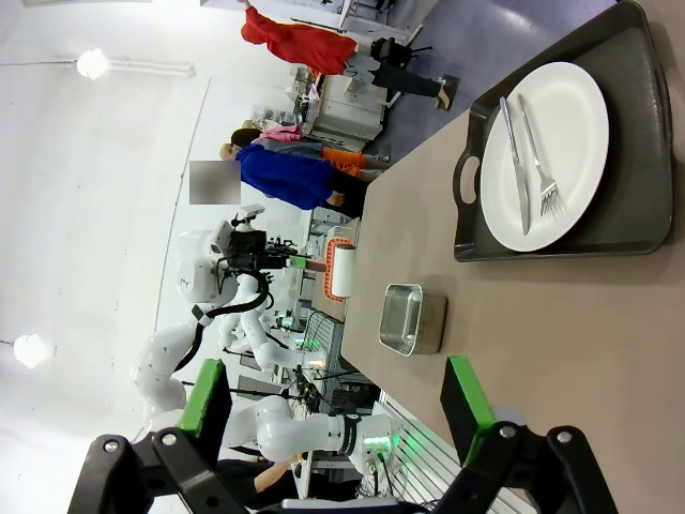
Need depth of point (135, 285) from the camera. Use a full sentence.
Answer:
The distance between the lens and point (135, 285) is 4371 millimeters.
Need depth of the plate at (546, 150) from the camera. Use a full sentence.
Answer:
The distance between the lens and the plate at (546, 150) is 439 millimeters.
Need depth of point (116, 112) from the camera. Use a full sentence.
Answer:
The distance between the lens and point (116, 112) is 4213 millimeters.
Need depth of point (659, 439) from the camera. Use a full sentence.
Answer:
The distance between the lens and point (659, 439) is 227 millimeters.
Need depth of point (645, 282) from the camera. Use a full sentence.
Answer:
The distance between the lens and point (645, 282) is 286 millimeters.
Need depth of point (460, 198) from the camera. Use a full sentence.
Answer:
The distance between the lens and point (460, 198) is 625 millimeters.
